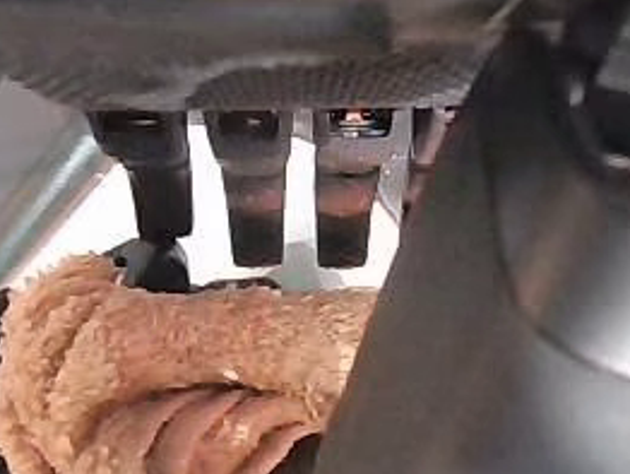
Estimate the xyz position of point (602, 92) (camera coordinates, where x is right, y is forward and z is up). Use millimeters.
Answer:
(24, 63, 12)

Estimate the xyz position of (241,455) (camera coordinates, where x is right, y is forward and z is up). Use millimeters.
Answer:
(-14, 138, -43)

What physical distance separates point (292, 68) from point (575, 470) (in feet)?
0.162

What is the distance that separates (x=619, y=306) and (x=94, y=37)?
0.174 ft

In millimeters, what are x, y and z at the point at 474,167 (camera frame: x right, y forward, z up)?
(15, 71, 7)

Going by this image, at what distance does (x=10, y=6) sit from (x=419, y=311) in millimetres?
49

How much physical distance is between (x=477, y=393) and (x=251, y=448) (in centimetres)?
7.9

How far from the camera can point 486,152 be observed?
0.230ft

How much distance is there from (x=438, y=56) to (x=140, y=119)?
0.202 feet

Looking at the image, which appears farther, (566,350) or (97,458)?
(97,458)

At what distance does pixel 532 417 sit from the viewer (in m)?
0.068

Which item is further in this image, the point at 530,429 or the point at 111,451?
the point at 111,451

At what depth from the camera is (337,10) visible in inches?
2.59

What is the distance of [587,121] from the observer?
0.210ft

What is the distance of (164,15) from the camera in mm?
66

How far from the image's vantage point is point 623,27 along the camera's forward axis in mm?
61

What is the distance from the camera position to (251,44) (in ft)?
0.229

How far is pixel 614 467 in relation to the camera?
0.066 metres

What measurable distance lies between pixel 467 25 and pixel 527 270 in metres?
0.024

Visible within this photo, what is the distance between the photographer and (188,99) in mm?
91
